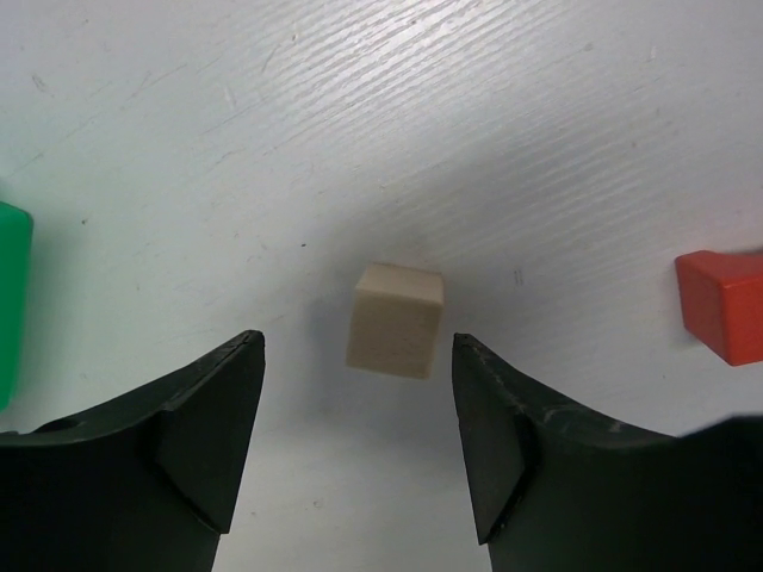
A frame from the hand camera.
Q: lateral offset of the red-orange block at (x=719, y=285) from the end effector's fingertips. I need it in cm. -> 11.0 cm right, roughly.
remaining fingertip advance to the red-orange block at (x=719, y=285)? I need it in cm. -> Roughly 0.8 cm.
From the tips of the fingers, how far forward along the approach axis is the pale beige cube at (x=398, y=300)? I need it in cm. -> 0.9 cm ahead.
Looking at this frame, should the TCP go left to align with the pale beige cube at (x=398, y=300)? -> Nope.
